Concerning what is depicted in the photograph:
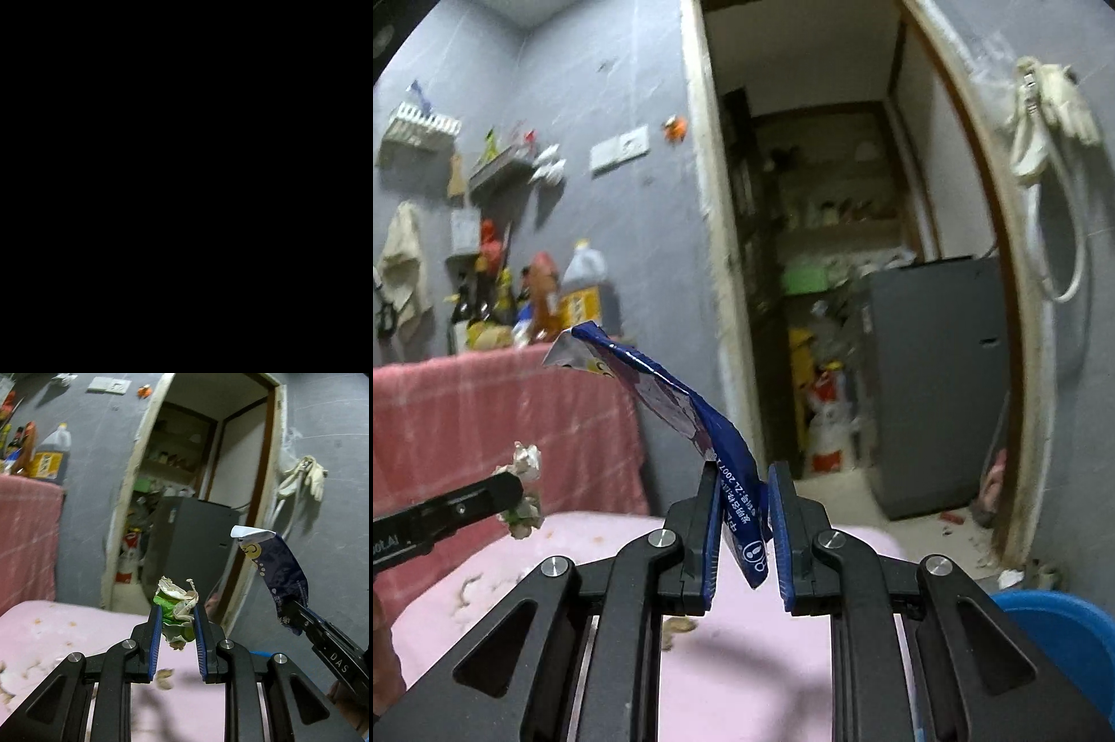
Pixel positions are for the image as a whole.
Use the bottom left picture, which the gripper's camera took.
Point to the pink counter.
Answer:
(38, 636)

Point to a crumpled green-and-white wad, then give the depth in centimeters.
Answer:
[177, 605], 11.4 centimeters

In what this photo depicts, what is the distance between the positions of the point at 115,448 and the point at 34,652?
2.243ft

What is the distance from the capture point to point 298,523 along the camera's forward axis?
809mm

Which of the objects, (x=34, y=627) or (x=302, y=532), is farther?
(x=302, y=532)

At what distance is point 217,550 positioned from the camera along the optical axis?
1.289 m

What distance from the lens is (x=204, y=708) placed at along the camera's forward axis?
6.64 inches

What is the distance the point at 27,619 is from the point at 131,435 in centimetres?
69.0

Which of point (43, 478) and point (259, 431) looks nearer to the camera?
point (43, 478)

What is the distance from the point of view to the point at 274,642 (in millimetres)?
807

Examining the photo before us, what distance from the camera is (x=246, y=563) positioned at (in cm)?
96.6

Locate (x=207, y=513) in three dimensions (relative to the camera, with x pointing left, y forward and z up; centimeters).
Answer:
(-15.5, 116.8, 29.7)

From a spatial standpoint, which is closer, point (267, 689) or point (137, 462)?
point (267, 689)

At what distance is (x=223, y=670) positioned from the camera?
0.061 meters

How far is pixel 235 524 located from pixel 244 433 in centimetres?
95.3

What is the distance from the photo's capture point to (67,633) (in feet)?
0.751

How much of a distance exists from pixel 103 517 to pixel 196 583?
2.797ft

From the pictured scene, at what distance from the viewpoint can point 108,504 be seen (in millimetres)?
616

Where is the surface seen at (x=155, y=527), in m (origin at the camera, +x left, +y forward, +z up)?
(0.237, 1.456, 0.249)
